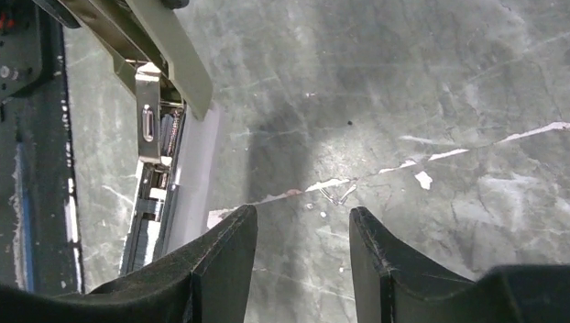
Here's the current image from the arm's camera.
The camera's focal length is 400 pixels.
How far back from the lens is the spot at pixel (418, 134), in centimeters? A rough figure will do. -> 18 centimeters
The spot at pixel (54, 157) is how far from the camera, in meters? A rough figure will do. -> 0.33 meters
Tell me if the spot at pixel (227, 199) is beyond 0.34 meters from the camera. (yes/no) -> No
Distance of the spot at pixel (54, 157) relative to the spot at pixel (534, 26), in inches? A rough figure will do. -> 13 inches
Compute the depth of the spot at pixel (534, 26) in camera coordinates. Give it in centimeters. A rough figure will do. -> 16 centimeters
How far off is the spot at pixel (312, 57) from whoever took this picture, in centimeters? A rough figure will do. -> 21 centimeters
